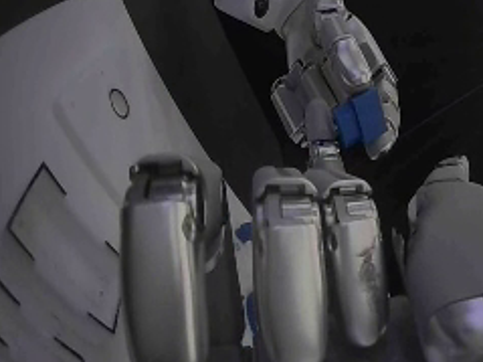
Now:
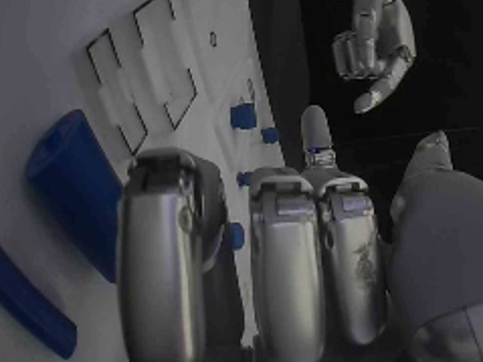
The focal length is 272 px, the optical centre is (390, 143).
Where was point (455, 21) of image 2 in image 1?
[401, 6]
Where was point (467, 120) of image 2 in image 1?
[444, 97]
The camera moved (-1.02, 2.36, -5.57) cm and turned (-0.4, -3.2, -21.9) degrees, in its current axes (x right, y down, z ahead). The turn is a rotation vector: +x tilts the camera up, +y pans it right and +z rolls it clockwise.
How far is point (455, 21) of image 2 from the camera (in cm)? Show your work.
Same point in image 1: (401, 6)
Lens distortion: too large to triangulate
Estimated depth ≈ 99.0 cm
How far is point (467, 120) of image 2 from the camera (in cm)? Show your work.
Same point in image 1: (444, 97)
Lens distortion: too large to triangulate
Estimated depth ≈ 98.9 cm
